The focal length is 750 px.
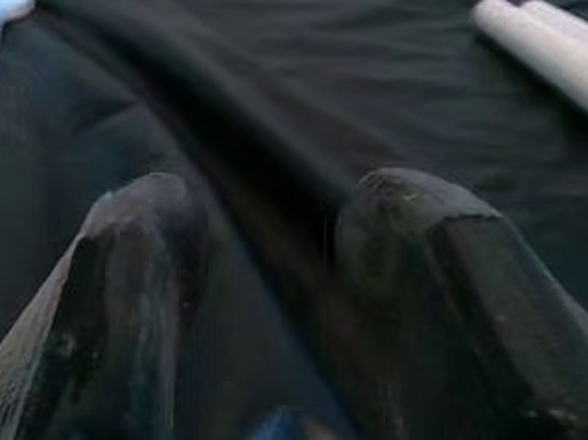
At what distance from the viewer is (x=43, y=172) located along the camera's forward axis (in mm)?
293

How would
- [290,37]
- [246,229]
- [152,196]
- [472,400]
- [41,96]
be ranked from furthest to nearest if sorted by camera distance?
[290,37] > [41,96] > [246,229] > [152,196] > [472,400]

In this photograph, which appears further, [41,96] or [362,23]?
[362,23]

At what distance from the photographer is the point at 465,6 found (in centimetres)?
55.5

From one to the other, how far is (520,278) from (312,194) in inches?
9.12

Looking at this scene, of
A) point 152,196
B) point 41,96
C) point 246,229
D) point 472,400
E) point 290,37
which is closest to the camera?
point 472,400

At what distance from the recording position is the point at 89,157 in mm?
305

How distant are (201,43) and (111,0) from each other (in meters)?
0.090

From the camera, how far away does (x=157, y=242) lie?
2.99 inches

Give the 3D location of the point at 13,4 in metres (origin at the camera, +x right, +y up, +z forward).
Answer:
(-0.173, 0.134, 0.436)

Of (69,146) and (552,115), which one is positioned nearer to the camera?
(69,146)

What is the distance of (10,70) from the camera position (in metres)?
0.377

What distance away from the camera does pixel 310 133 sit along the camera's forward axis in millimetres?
344

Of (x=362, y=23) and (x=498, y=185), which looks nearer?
(x=498, y=185)

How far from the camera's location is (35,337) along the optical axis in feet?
0.211

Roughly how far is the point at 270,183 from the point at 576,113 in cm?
20.9

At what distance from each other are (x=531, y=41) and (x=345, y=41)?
0.376ft

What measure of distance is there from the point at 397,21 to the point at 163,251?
47.2cm

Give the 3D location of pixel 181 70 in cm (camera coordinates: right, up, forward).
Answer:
(-5.9, 7.8, 38.2)

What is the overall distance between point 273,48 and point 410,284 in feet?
1.234

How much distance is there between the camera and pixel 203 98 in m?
0.360

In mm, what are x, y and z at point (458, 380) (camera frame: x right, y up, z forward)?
(14, -14, 67)

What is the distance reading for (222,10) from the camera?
1.568ft
